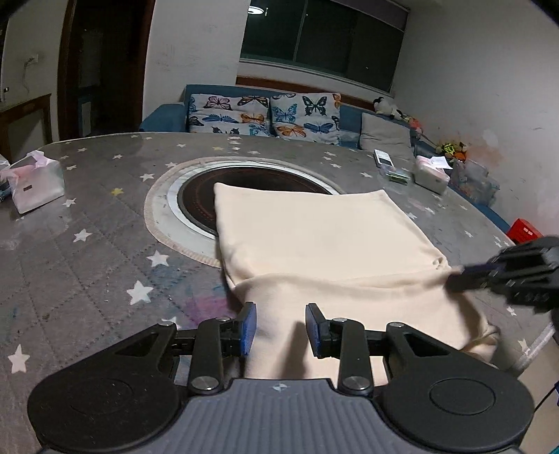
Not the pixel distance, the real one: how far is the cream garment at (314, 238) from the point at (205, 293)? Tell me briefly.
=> 14.2 cm
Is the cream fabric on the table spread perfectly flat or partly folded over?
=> It is partly folded over, with a bunched ridge across it.
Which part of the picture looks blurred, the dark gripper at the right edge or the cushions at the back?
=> The dark gripper
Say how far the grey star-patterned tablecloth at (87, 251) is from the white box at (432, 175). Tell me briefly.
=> My estimate is 69.4 cm.
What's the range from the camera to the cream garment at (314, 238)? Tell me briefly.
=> Around 29.3 cm.
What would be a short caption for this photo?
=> Cream cloth on a starry table
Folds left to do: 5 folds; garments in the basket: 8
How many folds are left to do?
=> 5 folds
